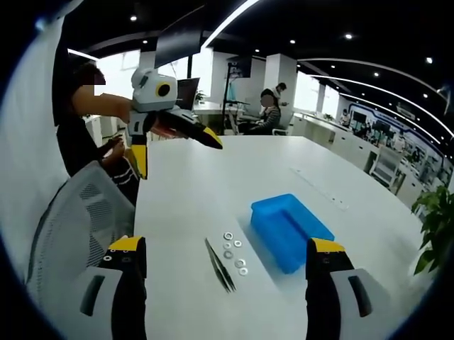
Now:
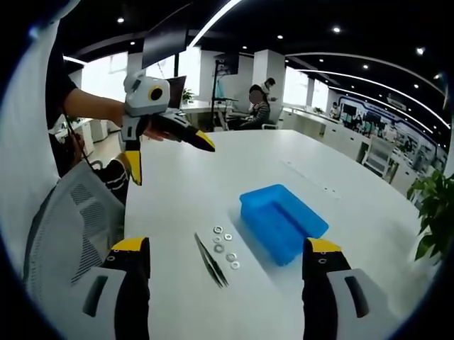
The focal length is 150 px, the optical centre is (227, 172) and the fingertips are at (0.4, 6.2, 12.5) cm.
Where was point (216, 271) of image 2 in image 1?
[224, 276]
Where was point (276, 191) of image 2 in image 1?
[286, 200]
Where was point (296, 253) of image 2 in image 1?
[301, 263]
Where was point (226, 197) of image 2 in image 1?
[236, 204]
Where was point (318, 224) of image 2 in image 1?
[325, 234]
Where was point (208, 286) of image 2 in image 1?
[216, 291]
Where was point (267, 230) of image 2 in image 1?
[276, 239]
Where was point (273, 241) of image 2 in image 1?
[281, 249]
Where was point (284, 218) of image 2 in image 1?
[292, 227]
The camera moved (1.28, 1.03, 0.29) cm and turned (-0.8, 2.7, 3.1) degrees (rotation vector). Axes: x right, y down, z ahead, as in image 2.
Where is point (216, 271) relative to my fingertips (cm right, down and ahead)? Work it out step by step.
Same point in image 1: (224, 276)
Lens distortion: too large to triangulate
Estimated depth: about 20.9 cm
Right of the camera: about -1.9 cm
Down from the camera: about 16.3 cm
Offset = (right, down, depth) - fingertips = (-1.9, 16.3, 20.9) - (0.4, 6.2, 12.5) = (-2.3, 10.1, 8.4) cm
Between the fingers? no
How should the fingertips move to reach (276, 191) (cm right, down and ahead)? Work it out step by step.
Same point in image 1: (286, 200)
Lens distortion: small
With the camera's turn undone = (286, 200) rotated by (0.8, -2.7, -3.1) degrees = (279, 194)
Shift in x = 279 - 276 = 3 px, too small to triangulate
Estimated depth: about 35.5 cm
Right of the camera: about 11.9 cm
Down from the camera: about 4.6 cm
Offset = (right, down, depth) - fingertips = (11.9, 4.6, 35.5) - (0.4, 6.2, 12.5) = (11.5, -1.6, 23.0) cm
Between the fingers? no
